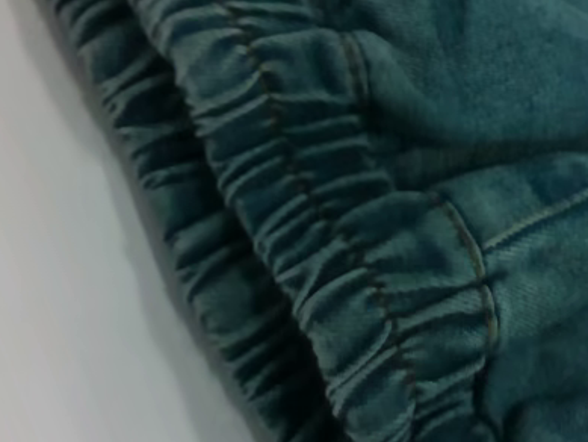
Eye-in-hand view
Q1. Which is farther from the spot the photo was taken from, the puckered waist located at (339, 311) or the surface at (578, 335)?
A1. surface at (578, 335)

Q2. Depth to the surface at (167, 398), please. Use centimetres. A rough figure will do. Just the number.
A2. 18

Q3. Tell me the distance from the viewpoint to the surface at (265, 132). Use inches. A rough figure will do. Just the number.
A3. 8

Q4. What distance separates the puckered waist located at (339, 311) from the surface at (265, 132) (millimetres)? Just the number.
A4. 42

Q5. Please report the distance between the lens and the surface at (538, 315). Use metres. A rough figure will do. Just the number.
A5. 0.22

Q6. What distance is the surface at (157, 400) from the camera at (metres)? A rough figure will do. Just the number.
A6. 0.18

